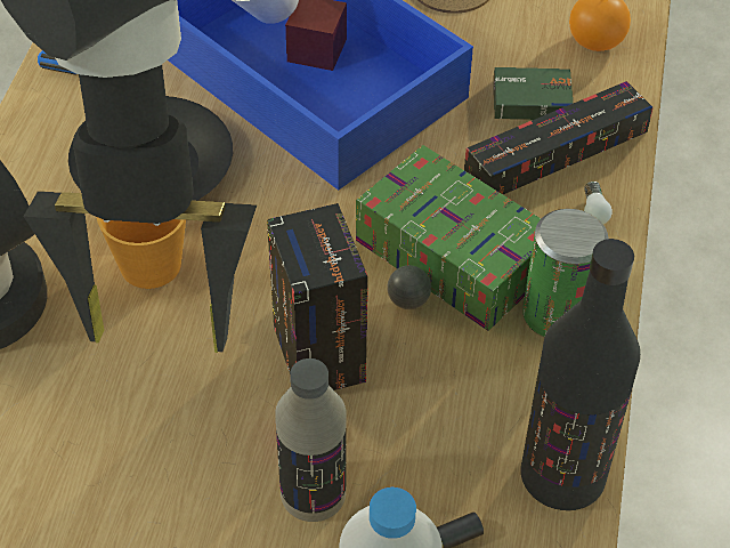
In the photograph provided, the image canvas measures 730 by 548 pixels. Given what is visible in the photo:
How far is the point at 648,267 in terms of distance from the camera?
8.400ft

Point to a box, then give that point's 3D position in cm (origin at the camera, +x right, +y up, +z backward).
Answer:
(530, 91), at (18.1, 19.8, -153.0)

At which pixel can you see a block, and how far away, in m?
(316,33), 1.540 m

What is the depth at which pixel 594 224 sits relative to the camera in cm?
127.5

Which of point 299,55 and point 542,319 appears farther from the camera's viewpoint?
point 299,55

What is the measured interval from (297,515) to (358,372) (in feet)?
0.498

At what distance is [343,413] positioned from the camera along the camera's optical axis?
1.132 metres

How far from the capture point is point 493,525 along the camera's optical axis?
1.215 meters

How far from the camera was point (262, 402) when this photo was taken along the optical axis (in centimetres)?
129.4

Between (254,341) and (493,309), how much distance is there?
229 millimetres

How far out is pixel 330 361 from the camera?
49.81 inches

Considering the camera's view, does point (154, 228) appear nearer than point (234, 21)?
Yes

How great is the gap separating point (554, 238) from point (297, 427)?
311mm

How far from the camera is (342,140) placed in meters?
1.414

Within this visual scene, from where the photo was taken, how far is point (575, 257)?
1250mm

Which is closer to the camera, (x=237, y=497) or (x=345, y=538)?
(x=345, y=538)

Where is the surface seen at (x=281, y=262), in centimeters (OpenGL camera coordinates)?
(-7.2, 1.0, -120.3)

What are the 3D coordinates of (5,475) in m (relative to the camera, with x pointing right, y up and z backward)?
(-0.320, -0.179, -1.241)

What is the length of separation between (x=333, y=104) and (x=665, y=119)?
1.419m
